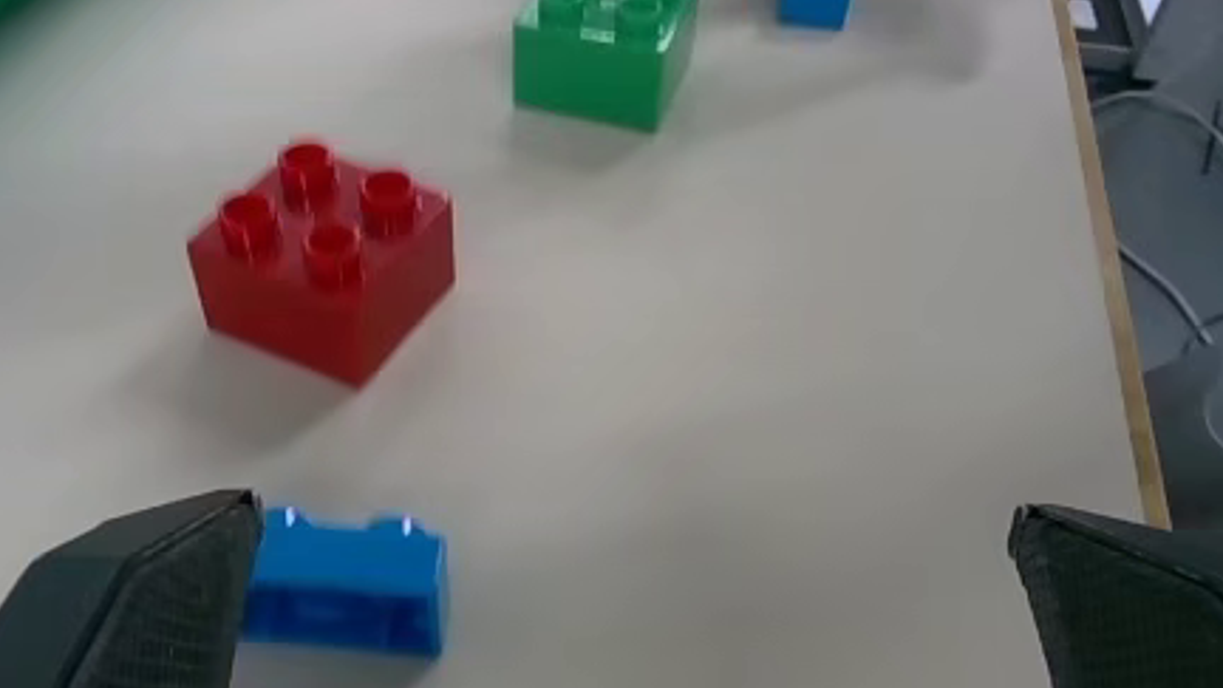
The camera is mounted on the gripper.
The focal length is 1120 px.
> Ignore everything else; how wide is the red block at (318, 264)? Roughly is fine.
4 cm
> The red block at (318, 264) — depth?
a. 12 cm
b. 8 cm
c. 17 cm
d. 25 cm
c
